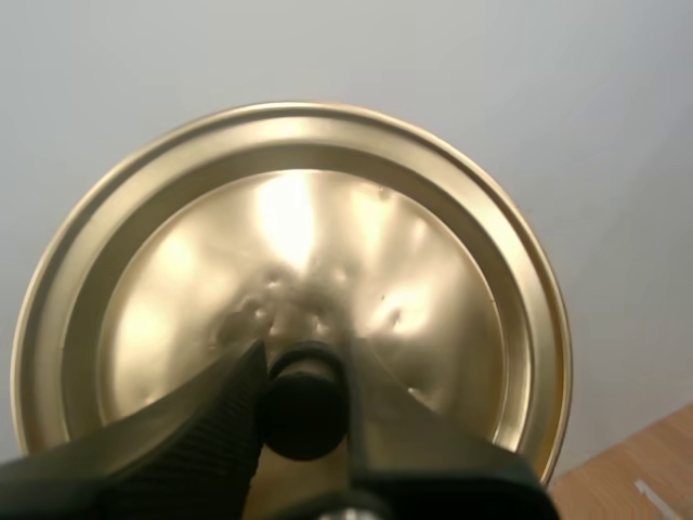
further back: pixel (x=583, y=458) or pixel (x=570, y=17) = Pixel (x=583, y=458)
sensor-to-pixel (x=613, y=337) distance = 541 millimetres
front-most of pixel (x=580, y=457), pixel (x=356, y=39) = Pixel (x=356, y=39)
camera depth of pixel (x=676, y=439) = 599 millimetres
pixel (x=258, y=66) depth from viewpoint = 327 millimetres
